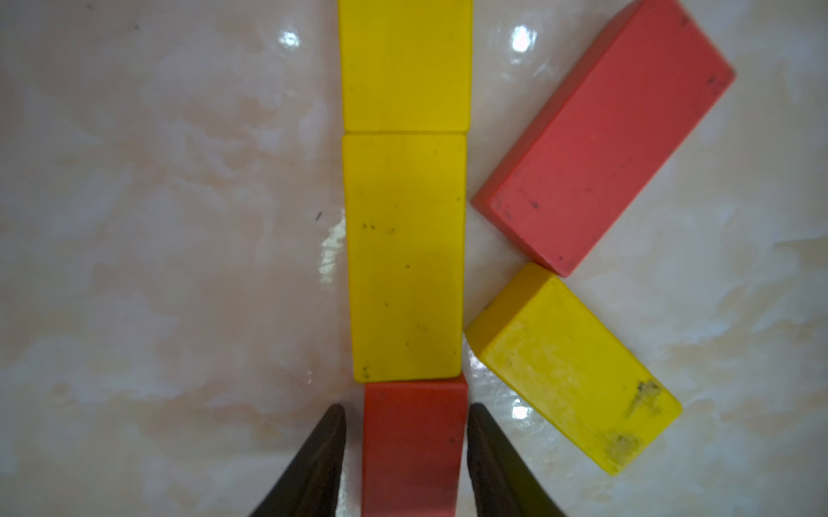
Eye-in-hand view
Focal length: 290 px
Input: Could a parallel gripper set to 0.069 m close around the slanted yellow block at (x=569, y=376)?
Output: Yes.
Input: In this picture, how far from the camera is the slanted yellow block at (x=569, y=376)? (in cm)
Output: 8.4 cm.
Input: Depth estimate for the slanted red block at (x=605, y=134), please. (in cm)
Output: 7.1 cm.
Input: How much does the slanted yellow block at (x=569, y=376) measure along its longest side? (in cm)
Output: 6.3 cm.
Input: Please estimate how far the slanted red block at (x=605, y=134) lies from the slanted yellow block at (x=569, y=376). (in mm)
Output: 62 mm.
